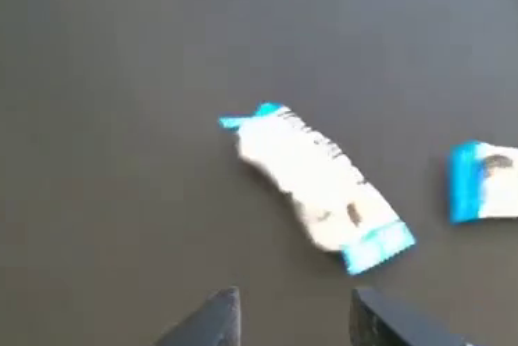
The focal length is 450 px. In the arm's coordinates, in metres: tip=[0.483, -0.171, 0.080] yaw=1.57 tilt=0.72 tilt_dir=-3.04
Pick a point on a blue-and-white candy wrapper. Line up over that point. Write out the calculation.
Blue-and-white candy wrapper: at (353, 225)
Where the gripper would land: (303, 341)
Offset right in the picture ≈ 0.021 m
Offset up in the picture ≈ 0.044 m
Picture right, in the arm's axes = (cos(yaw), sin(yaw)) = (cos(1.57), sin(1.57)) = (0.001, 1.000)
Picture up, in the arm's axes = (-sin(yaw), cos(yaw)) = (-1.000, 0.001)
Move = offset right × picture right + offset up × picture up = 0.021 × (0.001, 1.000) + 0.044 × (-1.000, 0.001) = (-0.044, 0.021) m
Goal = tip + move = (0.483, -0.171) + (-0.044, 0.021) = (0.439, -0.150) m
Length of the move = √((-0.044)² + 0.021²) = 0.049 m
Already lined up (within 0.02 m)? 0.049 ≥ 0.02, so no
